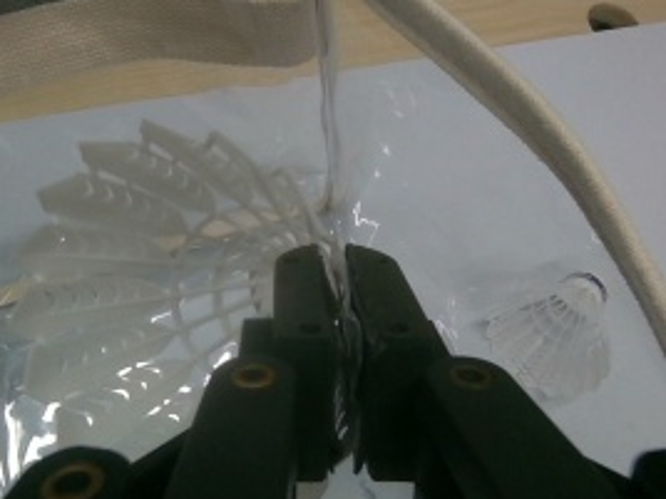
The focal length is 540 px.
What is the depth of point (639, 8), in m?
0.467
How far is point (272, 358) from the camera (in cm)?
7.4
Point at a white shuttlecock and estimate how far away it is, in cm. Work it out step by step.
Pixel: (547, 336)
Edge pixels: (535, 294), (581, 391)
Size in pixels = sqrt((581 - 535)^2 + (391 - 294)^2) = 107 px
Real size: about 5.9 cm
Depth = focal length * real size / size in pixels = 540 * 5.9 / 107 = 29.8 cm
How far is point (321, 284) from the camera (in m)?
0.097
